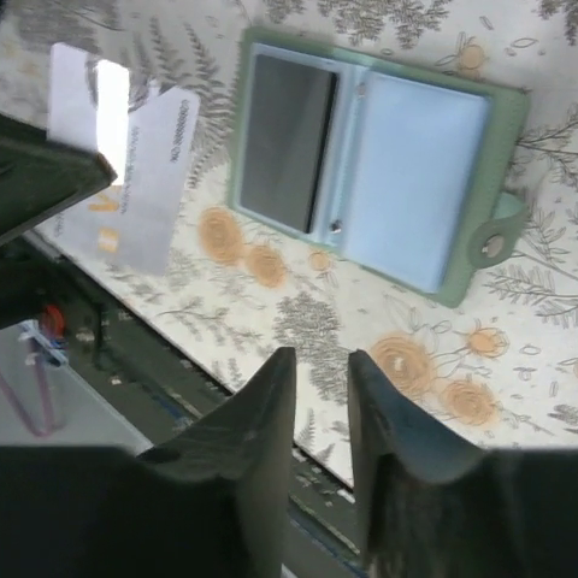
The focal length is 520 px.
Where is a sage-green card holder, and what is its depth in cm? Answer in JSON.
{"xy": [373, 139], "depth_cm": 24.7}
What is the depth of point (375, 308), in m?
0.295
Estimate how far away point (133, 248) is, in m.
0.224
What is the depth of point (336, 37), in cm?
25.5
